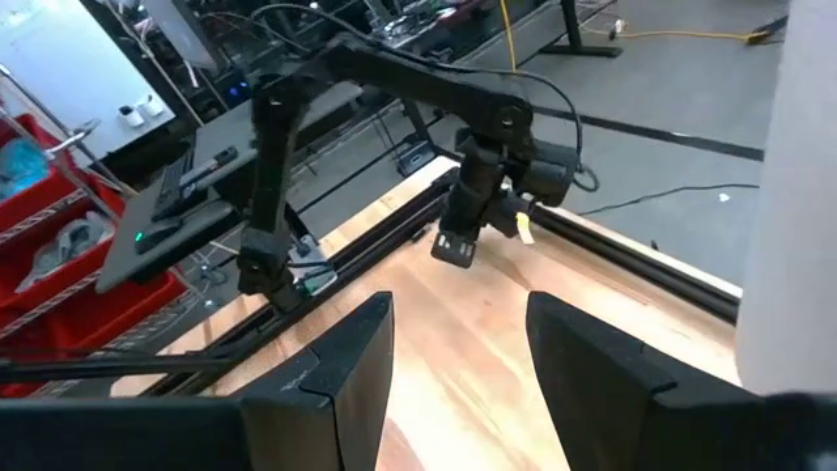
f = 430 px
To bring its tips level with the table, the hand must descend 13.1 inches.
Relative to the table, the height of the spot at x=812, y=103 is 12.9 inches.
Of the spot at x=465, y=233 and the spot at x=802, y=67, the spot at x=802, y=67 is higher.
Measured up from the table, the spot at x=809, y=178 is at 11.9 inches.
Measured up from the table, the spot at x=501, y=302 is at 0.0 inches.
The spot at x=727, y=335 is 0.0 inches above the table.
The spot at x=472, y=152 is 7.0 inches above the table.
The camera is 16.2 inches above the table.
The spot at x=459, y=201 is 4.4 inches above the table.
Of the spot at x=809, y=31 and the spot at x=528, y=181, the spot at x=528, y=181 is lower.
